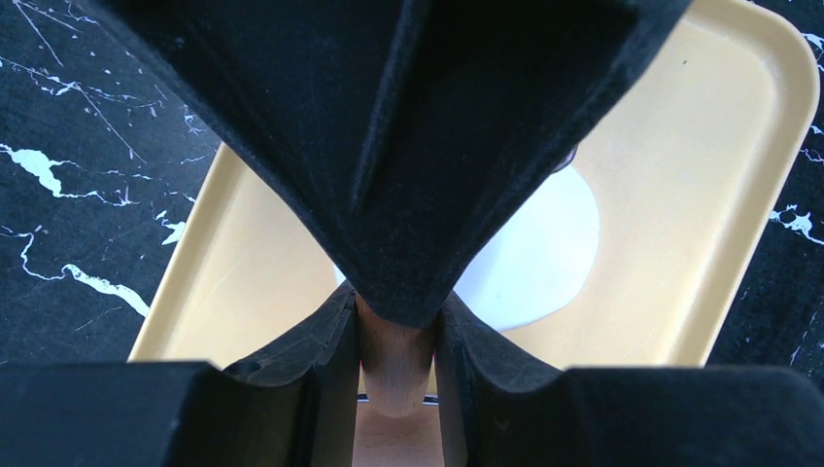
[INFO] the yellow tray seen at <685, 160> lateral displacement from the fingertips: Right by 0.13 meters.
[INFO] camera depth of the yellow tray seen at <685, 160>: 0.18 meters.
[INFO] the dough seen at <522, 281> forward separation from the jaw tips along the gripper's pointing direction: 0.02 meters.
[INFO] jaw tip to the wooden rolling pin seen at <395, 345> distance: 0.03 meters.
[INFO] L/R of the dough seen at <522, 281> w.r.t. gripper: Right.
